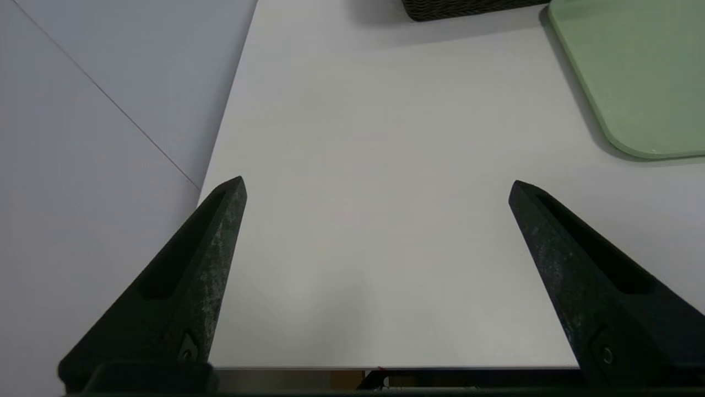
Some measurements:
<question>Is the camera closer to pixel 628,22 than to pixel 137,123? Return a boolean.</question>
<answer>false</answer>
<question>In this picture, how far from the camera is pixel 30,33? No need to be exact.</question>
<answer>roughly 24 cm</answer>
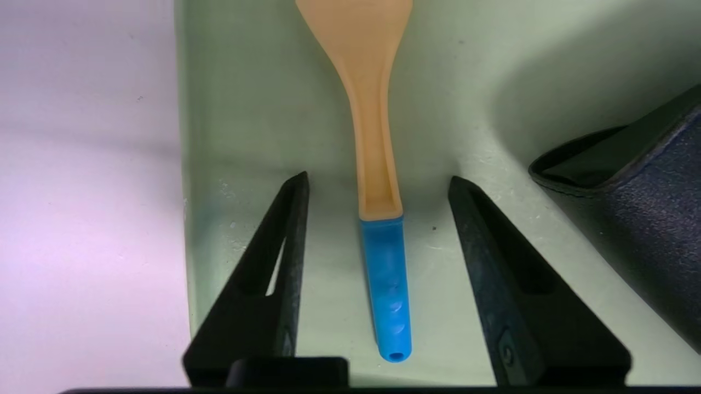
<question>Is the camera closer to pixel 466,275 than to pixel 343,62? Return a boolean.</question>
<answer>false</answer>
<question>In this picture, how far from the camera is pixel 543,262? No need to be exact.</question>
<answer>roughly 9 cm</answer>
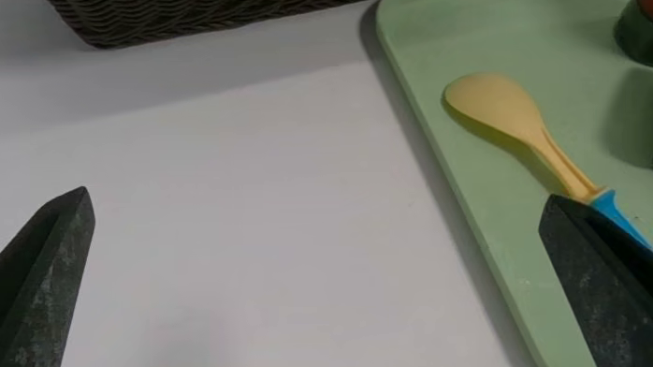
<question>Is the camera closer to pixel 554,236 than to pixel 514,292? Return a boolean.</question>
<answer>true</answer>
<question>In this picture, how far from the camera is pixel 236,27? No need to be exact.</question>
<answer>roughly 38 cm</answer>
